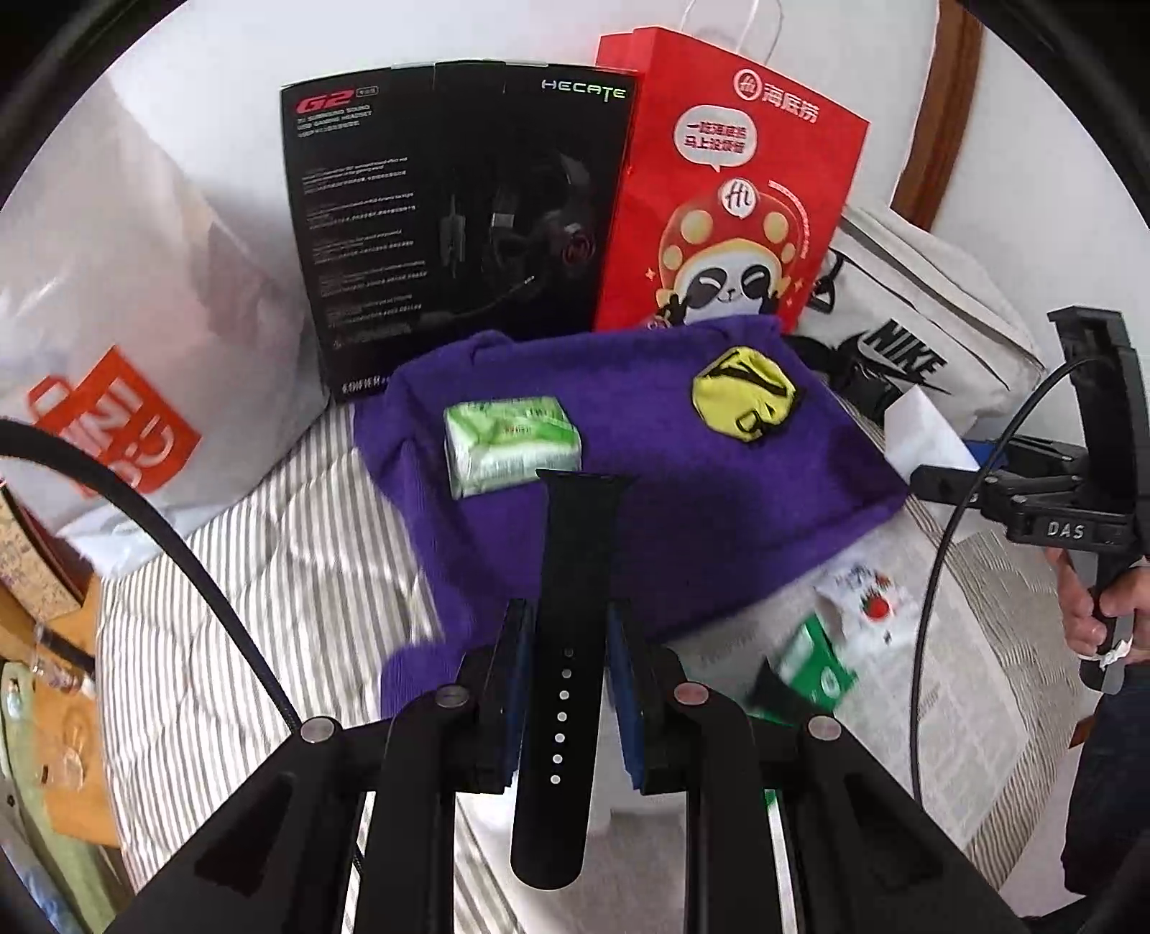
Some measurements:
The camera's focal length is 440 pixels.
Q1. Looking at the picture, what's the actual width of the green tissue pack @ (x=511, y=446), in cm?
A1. Around 5.5 cm

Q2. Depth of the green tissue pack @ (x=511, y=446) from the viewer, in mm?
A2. Around 254 mm

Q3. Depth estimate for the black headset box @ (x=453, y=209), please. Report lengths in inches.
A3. Around 8.6 in

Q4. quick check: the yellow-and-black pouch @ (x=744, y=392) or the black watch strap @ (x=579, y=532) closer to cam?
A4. The black watch strap

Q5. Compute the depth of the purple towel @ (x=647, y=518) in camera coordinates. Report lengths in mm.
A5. Around 263 mm

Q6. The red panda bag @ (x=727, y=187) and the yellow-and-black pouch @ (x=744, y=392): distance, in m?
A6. Around 0.164 m

